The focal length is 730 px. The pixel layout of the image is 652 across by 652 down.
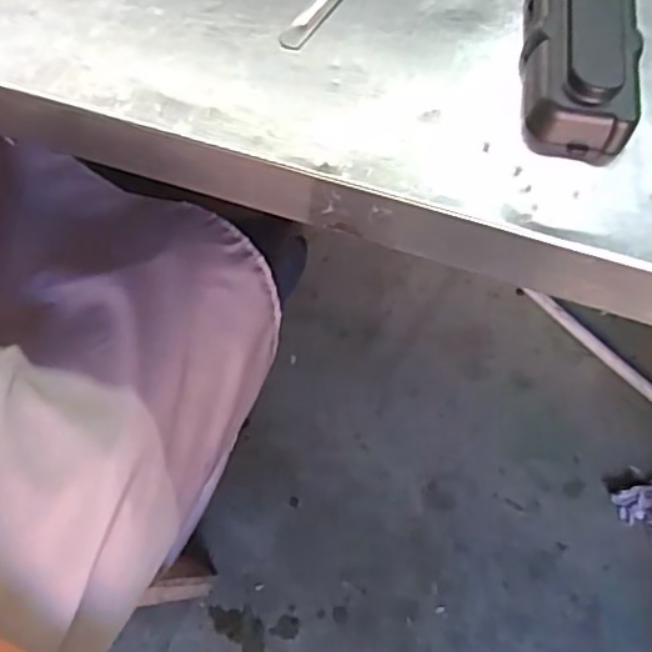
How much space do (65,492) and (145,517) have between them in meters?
0.06

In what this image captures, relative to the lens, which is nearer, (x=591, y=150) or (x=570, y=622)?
(x=591, y=150)

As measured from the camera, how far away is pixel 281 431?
1092 millimetres

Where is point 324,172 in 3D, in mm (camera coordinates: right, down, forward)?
(-1, -71, 340)

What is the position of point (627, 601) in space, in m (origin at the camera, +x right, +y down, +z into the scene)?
(0.397, 0.362, 0.992)

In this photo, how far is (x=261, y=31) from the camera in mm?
374

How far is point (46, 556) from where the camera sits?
382 mm

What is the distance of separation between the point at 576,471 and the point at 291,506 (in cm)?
40.1

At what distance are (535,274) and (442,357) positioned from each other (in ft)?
2.55

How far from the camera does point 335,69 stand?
36.6 centimetres

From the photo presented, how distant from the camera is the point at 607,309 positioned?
35.8cm

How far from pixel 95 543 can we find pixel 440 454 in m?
0.73

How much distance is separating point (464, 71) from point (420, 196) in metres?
0.08

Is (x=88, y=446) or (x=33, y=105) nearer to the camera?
(x=33, y=105)

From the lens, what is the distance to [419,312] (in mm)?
1147

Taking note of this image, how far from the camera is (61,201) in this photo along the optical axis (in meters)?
0.57

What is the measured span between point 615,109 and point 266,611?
0.82 metres

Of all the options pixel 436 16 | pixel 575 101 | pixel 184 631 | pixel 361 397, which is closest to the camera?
pixel 575 101

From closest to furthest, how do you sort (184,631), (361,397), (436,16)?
(436,16)
(184,631)
(361,397)

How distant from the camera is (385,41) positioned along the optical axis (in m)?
0.38

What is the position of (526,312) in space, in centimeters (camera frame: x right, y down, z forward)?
(30.4, -2.0, 112.8)

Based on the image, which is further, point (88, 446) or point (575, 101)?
point (88, 446)

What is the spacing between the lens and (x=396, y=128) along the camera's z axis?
351 mm
